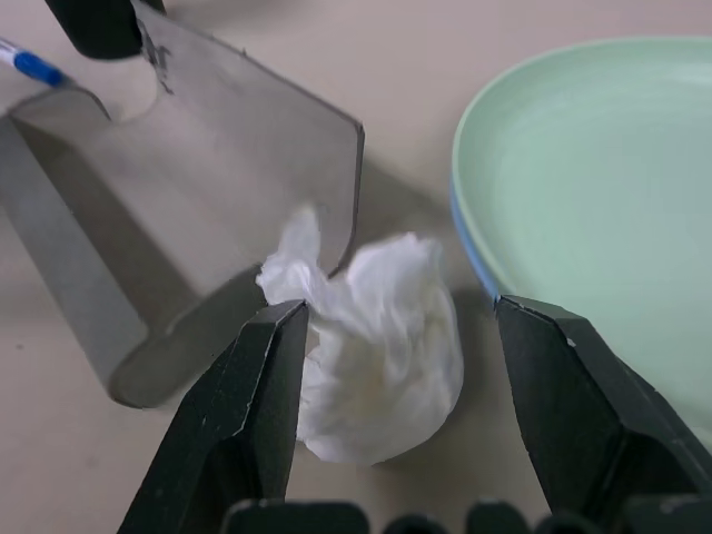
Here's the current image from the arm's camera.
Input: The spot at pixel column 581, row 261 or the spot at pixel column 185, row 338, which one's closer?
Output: spot at pixel column 185, row 338
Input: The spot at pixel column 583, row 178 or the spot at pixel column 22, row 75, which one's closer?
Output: spot at pixel column 583, row 178
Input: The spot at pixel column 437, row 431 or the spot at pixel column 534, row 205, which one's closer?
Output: spot at pixel column 437, row 431
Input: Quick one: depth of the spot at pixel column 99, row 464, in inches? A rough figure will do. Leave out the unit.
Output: 5
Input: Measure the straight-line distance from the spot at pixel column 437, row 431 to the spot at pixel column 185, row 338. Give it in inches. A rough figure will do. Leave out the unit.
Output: 3
